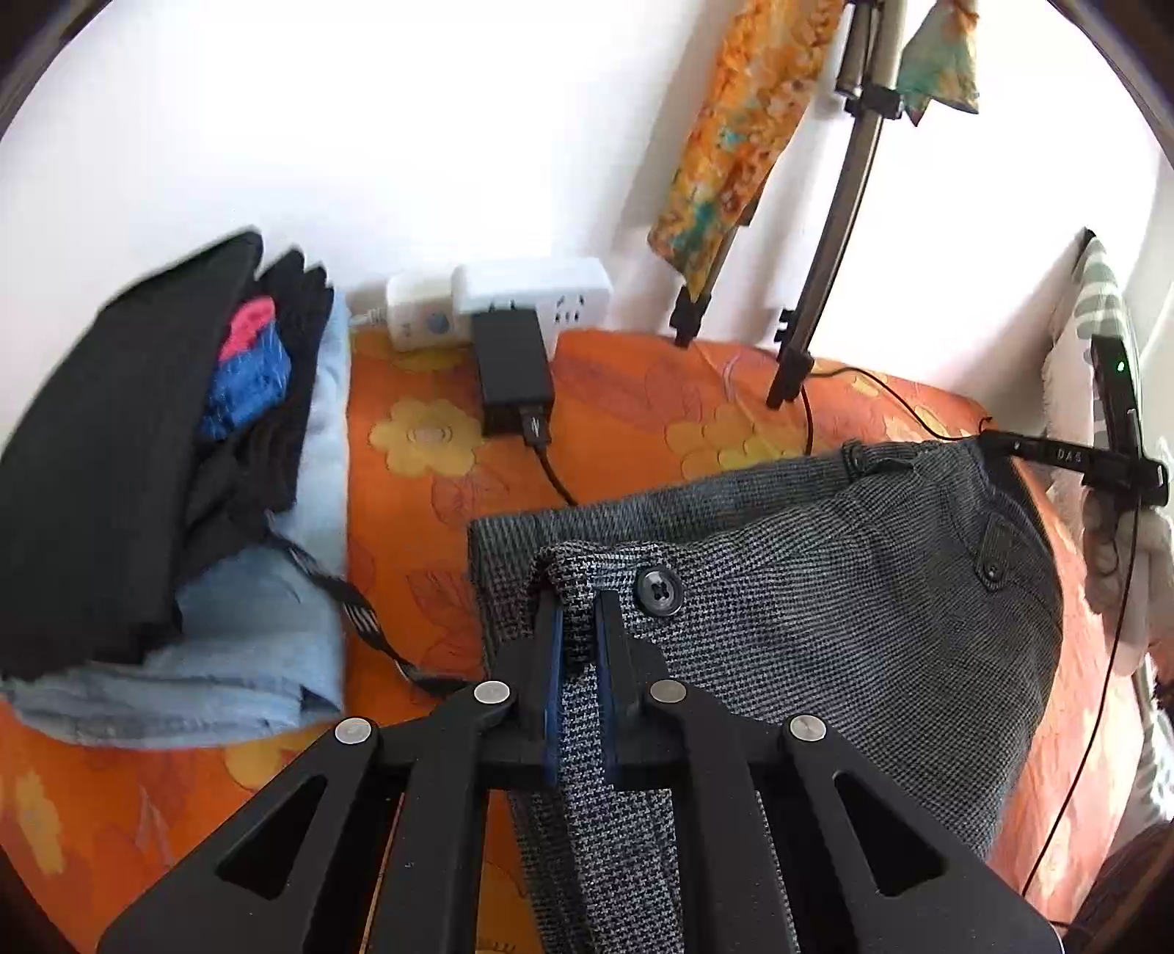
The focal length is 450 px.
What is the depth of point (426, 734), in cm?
6.3
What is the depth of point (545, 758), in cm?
6.3
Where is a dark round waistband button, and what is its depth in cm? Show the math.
Position in the image: (659, 589)
Endpoints: (658, 566), (658, 618)
Apparent span = 618 − 566 = 52 px
True span ≈ 1.6 cm
Distance from the camera = focal length × true span ÷ apparent span = 450 × 1.6 ÷ 52 = 13.8 cm
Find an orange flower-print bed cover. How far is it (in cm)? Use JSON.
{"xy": [624, 412], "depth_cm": 28.0}
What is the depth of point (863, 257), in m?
0.316
